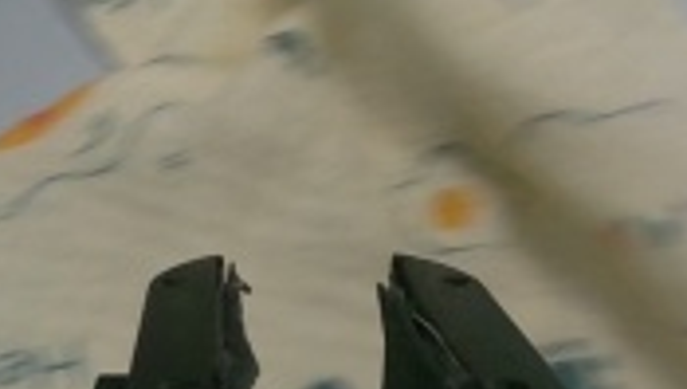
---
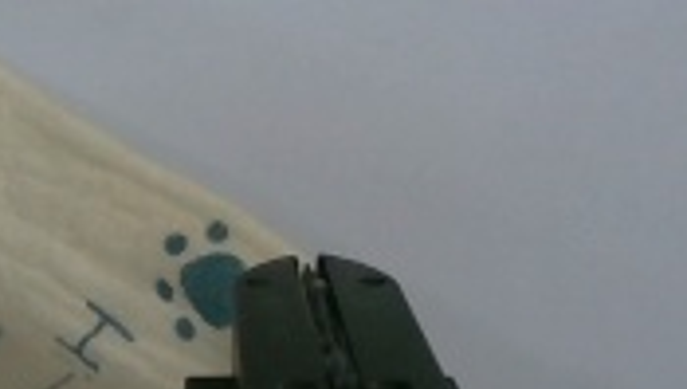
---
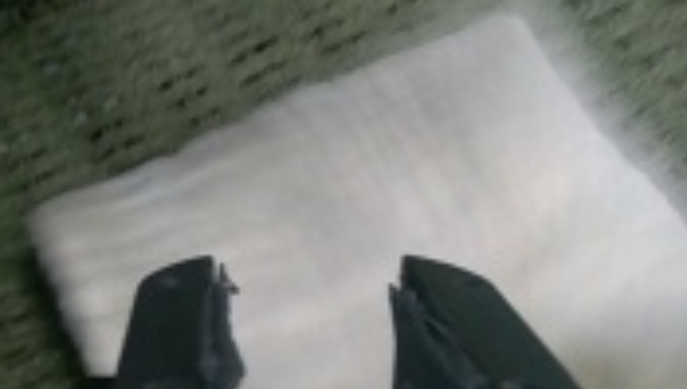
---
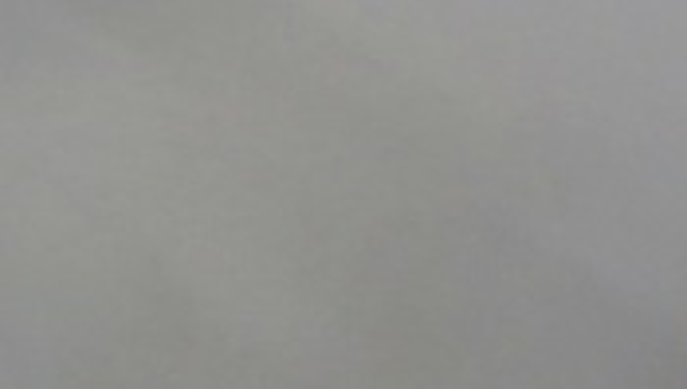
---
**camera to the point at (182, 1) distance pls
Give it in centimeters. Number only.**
25.9

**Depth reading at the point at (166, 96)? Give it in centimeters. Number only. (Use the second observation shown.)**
22.7

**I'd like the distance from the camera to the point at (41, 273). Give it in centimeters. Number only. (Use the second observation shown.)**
16.8

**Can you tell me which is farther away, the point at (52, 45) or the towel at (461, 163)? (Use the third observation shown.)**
point at (52, 45)

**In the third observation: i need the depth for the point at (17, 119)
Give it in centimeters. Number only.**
26.3

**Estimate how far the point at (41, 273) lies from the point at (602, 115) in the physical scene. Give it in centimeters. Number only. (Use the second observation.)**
14.7

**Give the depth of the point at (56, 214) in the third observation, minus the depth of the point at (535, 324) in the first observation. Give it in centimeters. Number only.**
3.7

